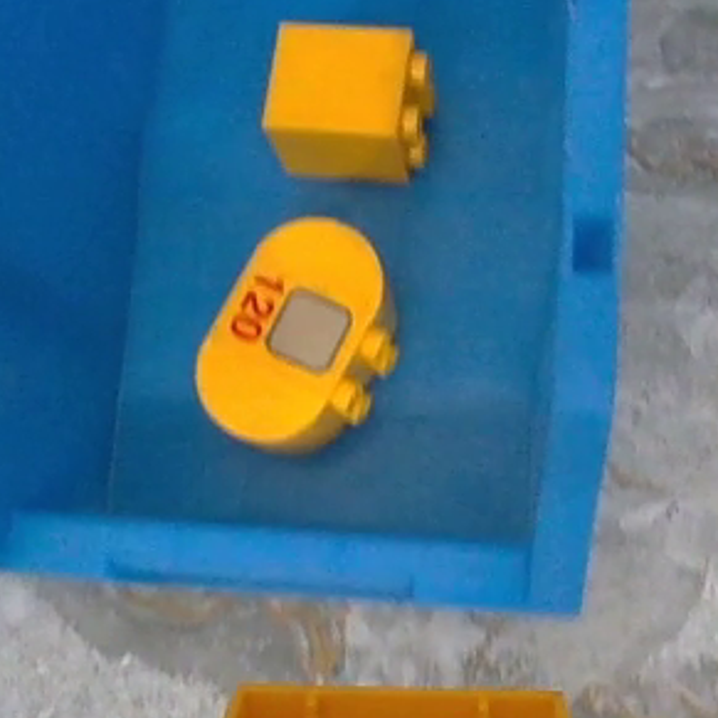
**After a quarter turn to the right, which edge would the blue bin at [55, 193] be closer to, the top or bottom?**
top

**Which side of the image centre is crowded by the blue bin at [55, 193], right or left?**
left

